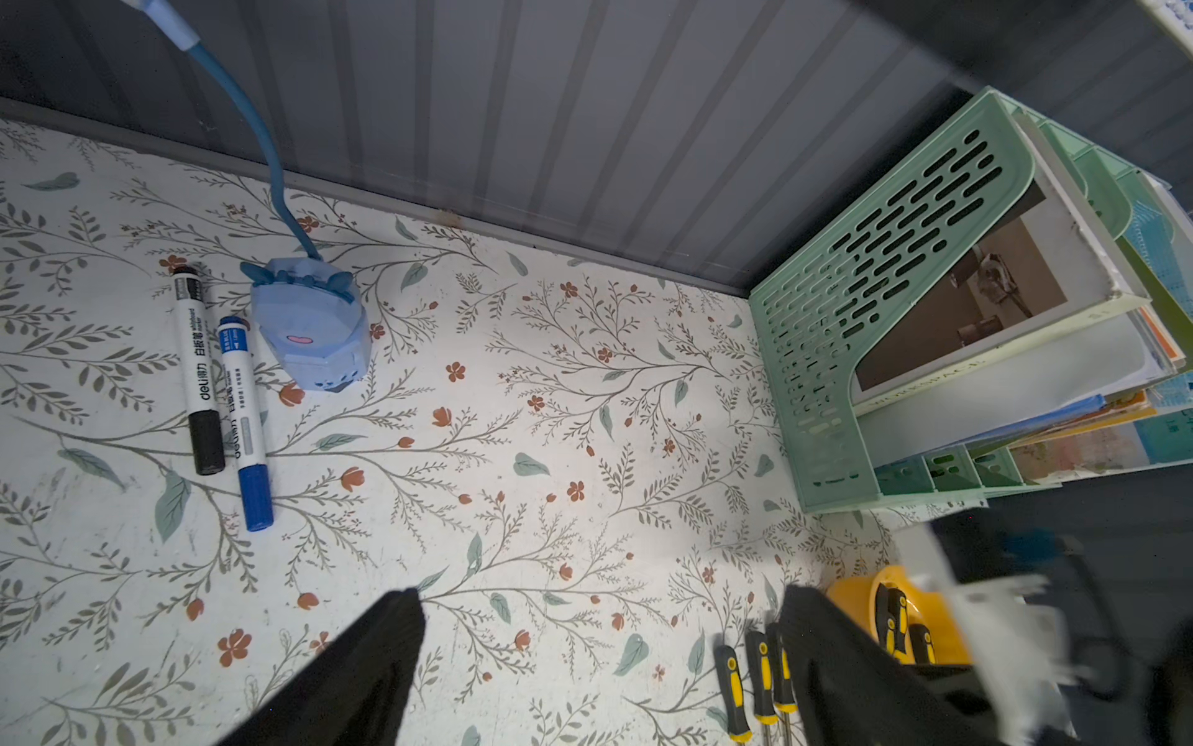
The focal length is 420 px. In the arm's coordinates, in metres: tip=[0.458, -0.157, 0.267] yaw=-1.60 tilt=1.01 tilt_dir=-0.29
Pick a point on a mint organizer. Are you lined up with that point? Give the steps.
Mint organizer: pixel (839, 293)
Going straight down, the gripper lands at: (466, 611)
Gap right in the image ≈ 0.309 m
Gap up in the image ≈ 0.258 m
Image right, in the arm's axes = (cos(yaw), sin(yaw)) = (cos(-1.60), sin(-1.60)) = (-0.029, -1.000)
Image up, in the arm's axes = (-sin(yaw), cos(yaw)) = (1.000, -0.029)
Move = gap right × image right + gap up × image up = 0.309 × (-0.029, -1.000) + 0.258 × (1.000, -0.029) = (0.249, -0.316) m
Goal = tip + move = (0.458, -0.157) + (0.249, -0.316) = (0.707, -0.473) m
Distance to move = √(0.249² + (-0.316)²) = 0.402 m
Lined up (within 0.02 m)? 0.402 ≥ 0.02, so no
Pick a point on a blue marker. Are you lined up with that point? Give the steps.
Blue marker: pixel (233, 330)
Going straight down, the gripper lands at: (466, 611)
Gap right in the image ≈ -0.183 m
Gap up in the image ≈ 0.163 m
Image right, in the arm's axes = (cos(yaw), sin(yaw)) = (cos(-1.60), sin(-1.60)) = (-0.029, -1.000)
Image up, in the arm's axes = (-sin(yaw), cos(yaw)) = (1.000, -0.029)
Move = gap right × image right + gap up × image up = -0.183 × (-0.029, -1.000) + 0.163 × (1.000, -0.029) = (0.168, 0.178) m
Goal = tip + move = (0.458, -0.157) + (0.168, 0.178) = (0.626, 0.021) m
Distance to move = √(0.168² + 0.178²) = 0.245 m
Lined up (within 0.02 m)? 0.245 ≥ 0.02, so no
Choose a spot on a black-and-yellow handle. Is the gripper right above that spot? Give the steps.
Black-and-yellow handle: pixel (722, 654)
Going straight down, the gripper lands at: (466, 611)
Gap right in the image ≈ 0.207 m
Gap up in the image ≈ -0.030 m
Image right, in the arm's axes = (cos(yaw), sin(yaw)) = (cos(-1.60), sin(-1.60)) = (-0.029, -1.000)
Image up, in the arm's axes = (-sin(yaw), cos(yaw)) = (1.000, -0.029)
Move = gap right × image right + gap up × image up = 0.207 × (-0.029, -1.000) + (-0.030) × (1.000, -0.029) = (-0.036, -0.206) m
Goal = tip + move = (0.458, -0.157) + (-0.036, -0.206) = (0.422, -0.363) m
Distance to move = √((-0.036)² + (-0.206)²) = 0.209 m
Lined up (within 0.02 m)? 0.209 ≥ 0.02, so no
